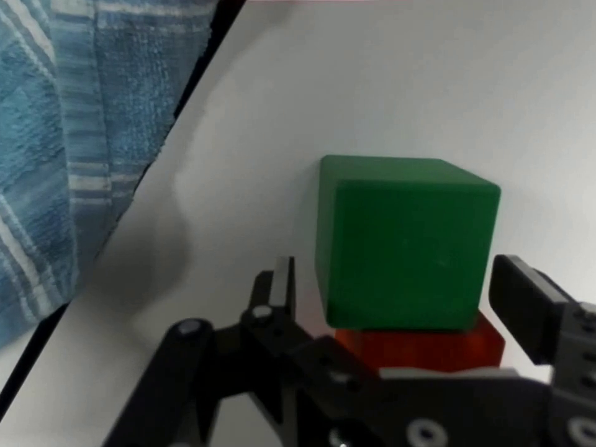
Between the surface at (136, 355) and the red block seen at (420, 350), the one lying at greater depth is the surface at (136, 355).
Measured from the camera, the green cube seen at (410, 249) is 128 mm away.
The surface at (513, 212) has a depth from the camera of 179 mm.
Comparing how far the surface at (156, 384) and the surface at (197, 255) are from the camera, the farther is the surface at (197, 255).
